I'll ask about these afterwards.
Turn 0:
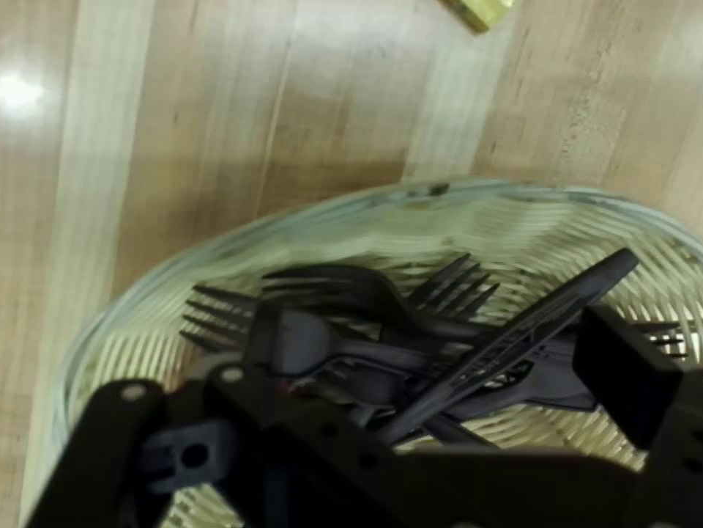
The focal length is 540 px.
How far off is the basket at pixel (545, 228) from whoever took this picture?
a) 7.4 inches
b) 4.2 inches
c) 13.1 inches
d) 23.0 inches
a
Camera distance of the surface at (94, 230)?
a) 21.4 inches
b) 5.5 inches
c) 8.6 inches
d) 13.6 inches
c
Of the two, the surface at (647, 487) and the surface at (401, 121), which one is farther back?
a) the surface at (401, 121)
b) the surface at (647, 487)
a
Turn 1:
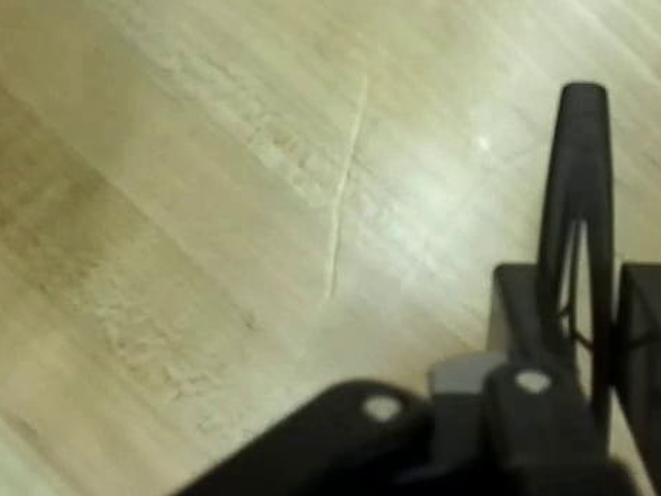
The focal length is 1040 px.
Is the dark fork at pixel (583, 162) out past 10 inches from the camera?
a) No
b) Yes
a
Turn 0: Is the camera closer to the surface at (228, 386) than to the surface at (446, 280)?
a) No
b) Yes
b
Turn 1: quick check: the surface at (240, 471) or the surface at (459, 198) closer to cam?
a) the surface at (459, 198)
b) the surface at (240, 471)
b
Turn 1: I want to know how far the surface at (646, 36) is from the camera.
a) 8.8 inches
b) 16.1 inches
a
